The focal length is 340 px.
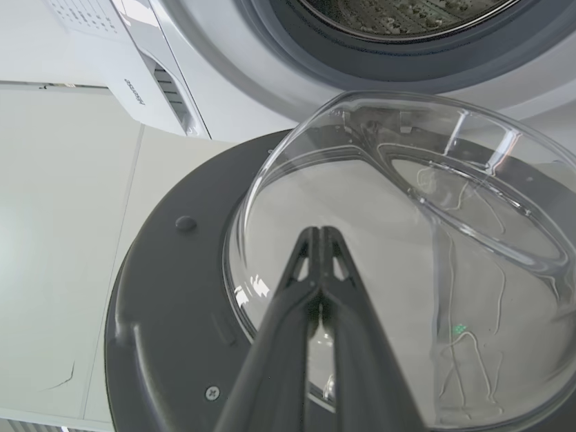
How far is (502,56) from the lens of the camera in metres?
0.36

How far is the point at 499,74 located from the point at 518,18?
6.0 cm

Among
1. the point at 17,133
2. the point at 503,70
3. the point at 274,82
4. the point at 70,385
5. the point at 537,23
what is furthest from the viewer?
the point at 17,133

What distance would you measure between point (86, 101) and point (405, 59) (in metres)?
1.31

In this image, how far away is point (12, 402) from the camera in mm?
1103

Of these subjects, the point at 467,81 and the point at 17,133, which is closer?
the point at 467,81

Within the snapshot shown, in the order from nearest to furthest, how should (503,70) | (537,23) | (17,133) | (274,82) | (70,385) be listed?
(537,23) → (503,70) → (274,82) → (70,385) → (17,133)

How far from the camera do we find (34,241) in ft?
4.00

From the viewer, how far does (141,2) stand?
0.33m

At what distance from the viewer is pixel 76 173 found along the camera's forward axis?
127.9cm

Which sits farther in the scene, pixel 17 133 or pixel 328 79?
pixel 17 133

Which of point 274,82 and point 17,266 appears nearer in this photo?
point 274,82

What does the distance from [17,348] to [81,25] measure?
1184 mm

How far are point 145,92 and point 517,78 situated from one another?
472 millimetres

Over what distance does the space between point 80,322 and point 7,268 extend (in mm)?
332

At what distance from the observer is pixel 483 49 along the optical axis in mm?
385

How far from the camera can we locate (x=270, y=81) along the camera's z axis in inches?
17.71

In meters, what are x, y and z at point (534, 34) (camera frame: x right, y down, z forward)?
(0.255, -0.189, 0.328)

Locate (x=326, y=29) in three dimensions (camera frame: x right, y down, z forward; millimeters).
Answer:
(47, -228, 412)

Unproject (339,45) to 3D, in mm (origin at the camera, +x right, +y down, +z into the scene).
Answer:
(65, -216, 427)

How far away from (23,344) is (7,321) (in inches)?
3.90

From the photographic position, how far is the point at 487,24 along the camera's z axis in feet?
1.29

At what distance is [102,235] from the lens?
47.74 inches
